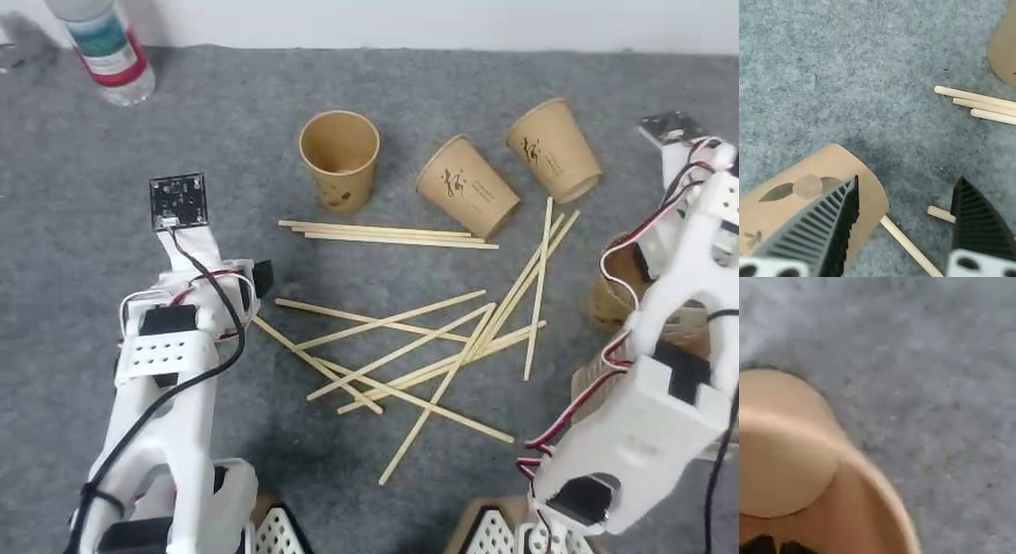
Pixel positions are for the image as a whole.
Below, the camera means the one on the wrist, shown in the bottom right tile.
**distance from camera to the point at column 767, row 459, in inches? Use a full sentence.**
The point at column 767, row 459 lies at roughly 7.2 in from the camera.

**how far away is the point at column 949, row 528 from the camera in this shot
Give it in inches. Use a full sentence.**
The estimated depth of the point at column 949, row 528 from the camera is 7.9 in.

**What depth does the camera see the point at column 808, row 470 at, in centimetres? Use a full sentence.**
Along the camera's viewing axis, the point at column 808, row 470 is 18.6 cm out.

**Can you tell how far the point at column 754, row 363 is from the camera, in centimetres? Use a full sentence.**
Along the camera's viewing axis, the point at column 754, row 363 is 17.5 cm out.

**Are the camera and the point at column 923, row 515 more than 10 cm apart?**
Yes.

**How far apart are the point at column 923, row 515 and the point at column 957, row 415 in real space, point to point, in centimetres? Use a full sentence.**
A string stretched from the point at column 923, row 515 to the point at column 957, row 415 would measure 3.9 cm.

